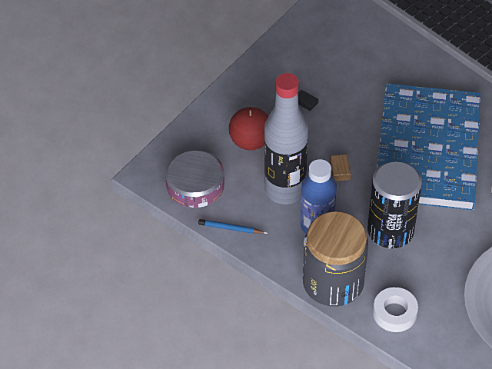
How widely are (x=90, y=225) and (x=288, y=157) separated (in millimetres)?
1012

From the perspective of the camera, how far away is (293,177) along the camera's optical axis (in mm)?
1793

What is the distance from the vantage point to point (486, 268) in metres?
1.750

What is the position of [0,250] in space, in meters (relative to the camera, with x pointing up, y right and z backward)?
(-0.137, -0.510, -2.649)

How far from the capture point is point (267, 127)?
1.738 m

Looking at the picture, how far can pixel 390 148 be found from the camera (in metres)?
1.877

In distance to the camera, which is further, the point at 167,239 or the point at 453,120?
the point at 167,239

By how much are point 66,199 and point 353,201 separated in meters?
1.034

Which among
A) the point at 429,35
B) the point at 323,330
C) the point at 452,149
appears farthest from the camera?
the point at 323,330

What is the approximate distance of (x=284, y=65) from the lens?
200.7 cm

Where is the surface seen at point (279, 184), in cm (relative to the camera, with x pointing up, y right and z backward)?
(0.1, 4.7, -180.6)

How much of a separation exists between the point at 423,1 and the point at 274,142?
1.570ft

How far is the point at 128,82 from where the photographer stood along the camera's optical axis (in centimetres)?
292.9

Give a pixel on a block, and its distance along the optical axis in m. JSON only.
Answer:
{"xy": [307, 100], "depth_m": 1.946}

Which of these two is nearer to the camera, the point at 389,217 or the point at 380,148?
the point at 389,217

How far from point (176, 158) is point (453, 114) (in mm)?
424

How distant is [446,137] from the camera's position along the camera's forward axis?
188.8cm

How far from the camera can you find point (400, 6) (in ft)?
6.757
